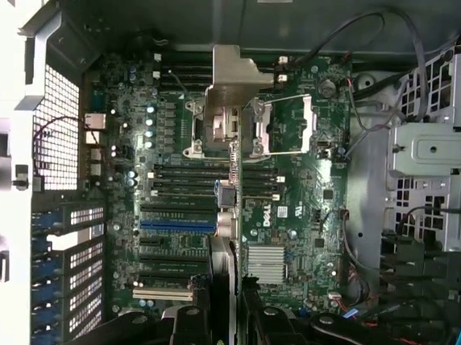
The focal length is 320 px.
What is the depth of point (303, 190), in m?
0.37
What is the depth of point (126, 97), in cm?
37.9
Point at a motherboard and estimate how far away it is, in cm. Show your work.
Location: (170, 165)
Edges: (98, 185), (345, 181)
Size in the image = sqrt((345 - 98)^2 + (185 - 181)^2) = 247 px
Physical size ≈ 29.4 cm
Depth = focal length * physical size / size in the image = 320 * 29.4 / 247 = 38.1 cm
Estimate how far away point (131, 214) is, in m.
0.38
